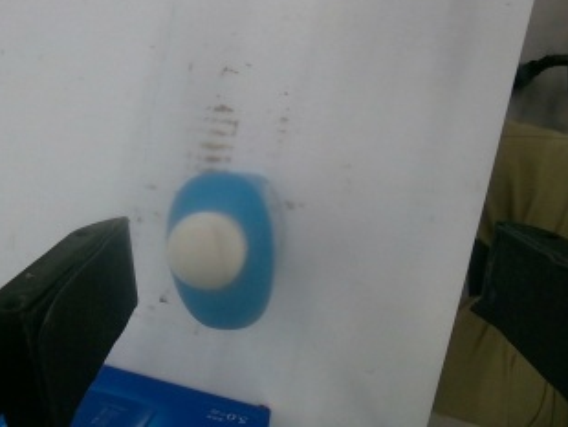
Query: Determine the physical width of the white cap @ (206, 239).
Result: 3.3 cm
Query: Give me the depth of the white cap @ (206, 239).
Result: 16.3 cm
